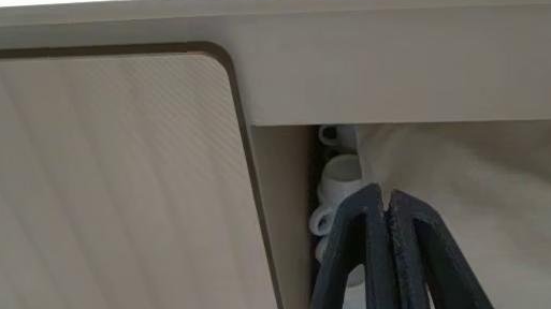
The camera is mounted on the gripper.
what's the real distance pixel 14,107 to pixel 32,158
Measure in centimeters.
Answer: Around 4.7 centimeters.
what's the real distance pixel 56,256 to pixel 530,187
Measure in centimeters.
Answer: Around 47.8 centimeters.
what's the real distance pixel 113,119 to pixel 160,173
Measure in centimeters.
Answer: Around 5.5 centimeters.
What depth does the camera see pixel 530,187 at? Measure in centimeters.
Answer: Looks like 72.8 centimeters.
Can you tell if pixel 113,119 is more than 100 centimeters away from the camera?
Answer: No.
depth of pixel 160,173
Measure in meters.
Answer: It's roughly 0.551 meters from the lens.
